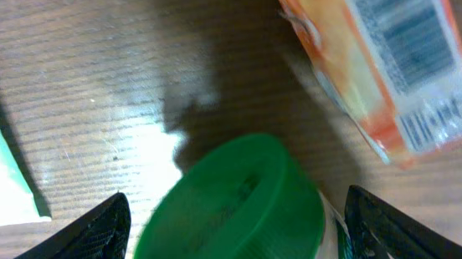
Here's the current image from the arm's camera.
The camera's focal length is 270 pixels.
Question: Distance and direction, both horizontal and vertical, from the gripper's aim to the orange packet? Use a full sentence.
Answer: You point straight at the orange packet after moving 2.8 centimetres to the right and 6.7 centimetres up.

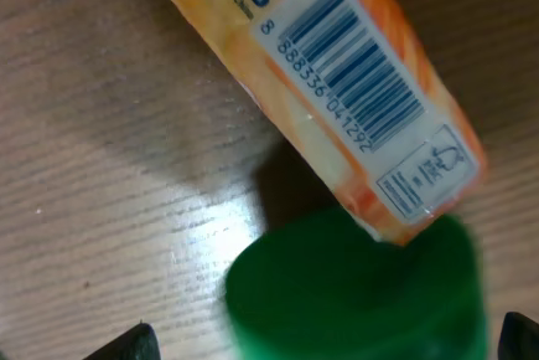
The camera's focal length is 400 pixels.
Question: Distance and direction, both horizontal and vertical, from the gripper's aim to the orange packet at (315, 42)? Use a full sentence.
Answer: You point straight at the orange packet after moving 0.1 centimetres to the left and 6.8 centimetres up.

